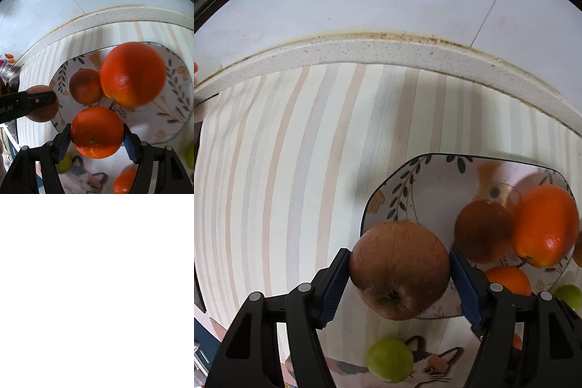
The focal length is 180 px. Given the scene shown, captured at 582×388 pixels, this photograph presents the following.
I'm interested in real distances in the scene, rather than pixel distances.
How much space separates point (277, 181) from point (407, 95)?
6.92 inches

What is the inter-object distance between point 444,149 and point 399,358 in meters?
0.225

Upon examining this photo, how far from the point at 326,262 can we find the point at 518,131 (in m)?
0.277

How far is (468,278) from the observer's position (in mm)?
76

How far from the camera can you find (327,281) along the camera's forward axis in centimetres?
7.7

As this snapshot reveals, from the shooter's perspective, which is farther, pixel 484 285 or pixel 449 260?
pixel 449 260

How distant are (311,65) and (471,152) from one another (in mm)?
236

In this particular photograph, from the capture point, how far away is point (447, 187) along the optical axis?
16.9 cm

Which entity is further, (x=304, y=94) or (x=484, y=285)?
(x=304, y=94)

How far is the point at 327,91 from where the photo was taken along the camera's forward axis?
0.188m

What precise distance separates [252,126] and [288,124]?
66 mm

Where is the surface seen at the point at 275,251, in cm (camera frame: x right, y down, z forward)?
(-13.6, 6.7, 18.1)

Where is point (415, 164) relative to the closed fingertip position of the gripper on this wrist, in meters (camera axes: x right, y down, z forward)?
(0.016, -0.066, 0.026)

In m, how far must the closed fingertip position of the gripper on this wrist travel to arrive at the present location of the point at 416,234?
0.036

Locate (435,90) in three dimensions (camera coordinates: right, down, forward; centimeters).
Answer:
(5.3, -12.2, 18.5)

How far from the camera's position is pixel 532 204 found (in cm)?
12.3

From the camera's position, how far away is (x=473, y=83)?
18.4 centimetres

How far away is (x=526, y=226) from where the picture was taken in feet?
0.401

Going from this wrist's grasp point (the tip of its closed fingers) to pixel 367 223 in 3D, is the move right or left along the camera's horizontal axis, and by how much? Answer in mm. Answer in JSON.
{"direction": "left", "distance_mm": 25}

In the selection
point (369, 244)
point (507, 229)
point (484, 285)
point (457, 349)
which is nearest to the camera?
point (484, 285)

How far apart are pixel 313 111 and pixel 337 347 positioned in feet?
0.977

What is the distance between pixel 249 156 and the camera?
0.187 metres

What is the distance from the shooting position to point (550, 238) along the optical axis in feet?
0.342

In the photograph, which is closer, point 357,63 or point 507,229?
point 507,229

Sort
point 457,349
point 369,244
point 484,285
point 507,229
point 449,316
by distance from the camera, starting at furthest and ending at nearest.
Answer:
point 457,349 → point 449,316 → point 507,229 → point 369,244 → point 484,285

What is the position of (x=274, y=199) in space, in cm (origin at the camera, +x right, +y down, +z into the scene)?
(-13.3, 0.4, 18.4)

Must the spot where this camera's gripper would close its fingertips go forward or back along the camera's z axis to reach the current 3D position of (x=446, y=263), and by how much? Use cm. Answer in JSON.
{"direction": "back", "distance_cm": 3.5}
